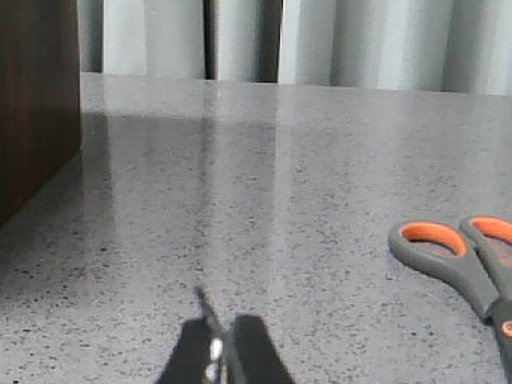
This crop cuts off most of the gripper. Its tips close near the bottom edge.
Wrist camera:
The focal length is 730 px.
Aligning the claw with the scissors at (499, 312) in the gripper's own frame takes 121 millimeters right and 103 millimeters down.
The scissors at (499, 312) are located 242 millimeters from the end effector's fingertips.
